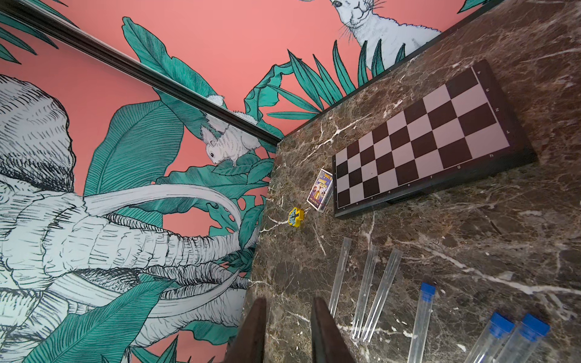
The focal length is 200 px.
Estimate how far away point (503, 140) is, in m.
0.233
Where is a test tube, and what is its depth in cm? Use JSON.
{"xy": [428, 290], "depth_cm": 26.8}
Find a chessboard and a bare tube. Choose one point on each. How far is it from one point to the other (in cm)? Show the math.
Chessboard: at (454, 139), depth ≈ 27.6 cm
Bare tube: at (396, 255), depth ≈ 31.5 cm
Gap across the image ≈ 17.0 cm
Depth gap = 31.5 - 27.6 = 3.9 cm
Total distance = √(gap across the image² + depth gap²) = √(17.0² + 3.9²) = 17.4 cm
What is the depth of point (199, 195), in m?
0.714
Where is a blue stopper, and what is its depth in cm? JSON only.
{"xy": [501, 327], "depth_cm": 20.6}
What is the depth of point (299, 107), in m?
0.676
